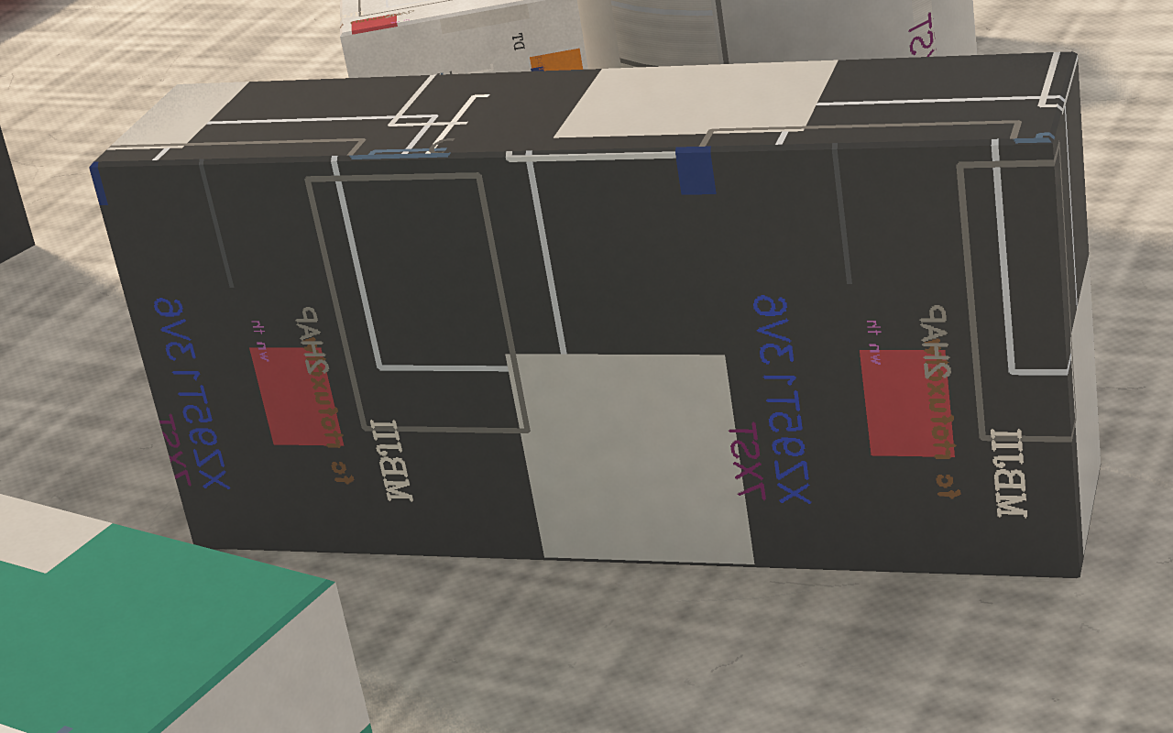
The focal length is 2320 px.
### How far away does the box at x=625, y=312 sit from the point where this was shot?
42.5 centimeters

### How far away does the surface at x=344, y=660 sit from the point where this was shot?
33.2 centimeters

### How far away does the surface at x=648, y=563 sit from the point where this was shot?
45.2 centimeters

### How far away does the surface at x=992, y=664 sit from the point where this was shot?
40.8 centimeters

